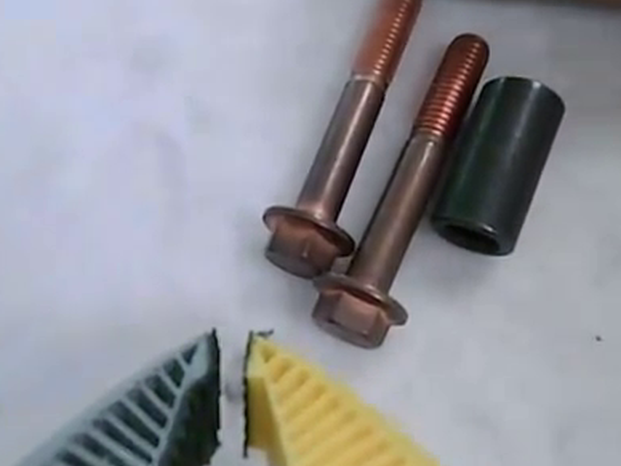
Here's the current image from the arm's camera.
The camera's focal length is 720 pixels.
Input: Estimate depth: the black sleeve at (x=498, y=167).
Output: Around 14.8 cm.
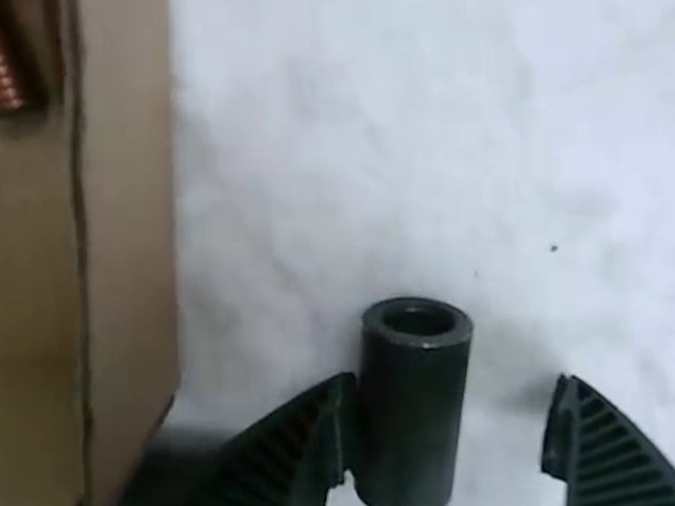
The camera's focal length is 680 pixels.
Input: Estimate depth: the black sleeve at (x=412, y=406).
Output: Around 11.0 cm.
